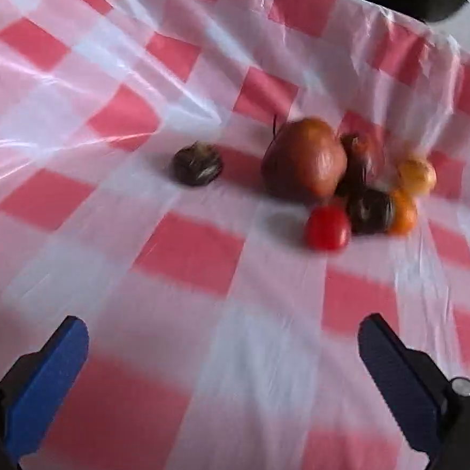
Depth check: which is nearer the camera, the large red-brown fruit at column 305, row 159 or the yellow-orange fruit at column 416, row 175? the large red-brown fruit
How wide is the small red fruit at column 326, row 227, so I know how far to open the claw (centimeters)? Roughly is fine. about 3 centimeters
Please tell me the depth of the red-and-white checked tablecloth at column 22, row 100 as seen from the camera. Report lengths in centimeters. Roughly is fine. about 20 centimeters
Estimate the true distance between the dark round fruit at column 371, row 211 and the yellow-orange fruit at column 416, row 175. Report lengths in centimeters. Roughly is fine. about 12 centimeters
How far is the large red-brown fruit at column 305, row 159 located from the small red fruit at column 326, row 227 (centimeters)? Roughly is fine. about 5 centimeters
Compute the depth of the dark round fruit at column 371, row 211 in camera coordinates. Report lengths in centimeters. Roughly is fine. about 22 centimeters
